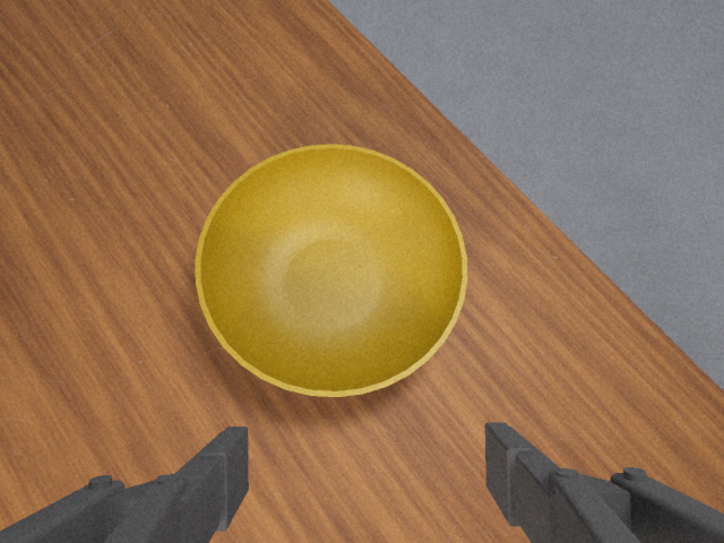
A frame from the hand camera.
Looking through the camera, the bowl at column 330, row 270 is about 327 mm away.
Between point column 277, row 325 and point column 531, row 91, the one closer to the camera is point column 277, row 325.
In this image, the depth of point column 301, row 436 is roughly 293 mm.
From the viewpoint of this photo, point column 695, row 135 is 1270 mm away.
